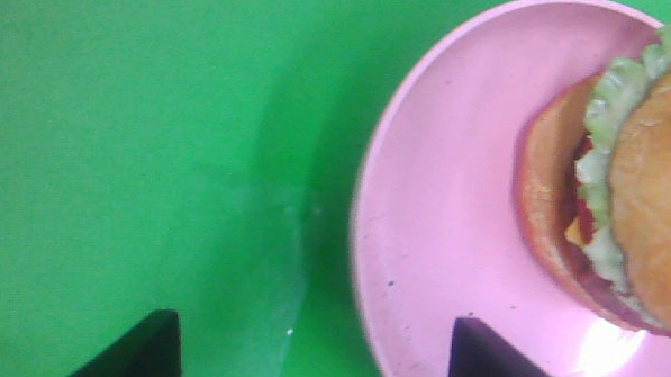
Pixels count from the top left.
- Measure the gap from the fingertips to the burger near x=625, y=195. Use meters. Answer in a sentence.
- The distance from the fingertips to the burger near x=625, y=195 is 0.140 meters.
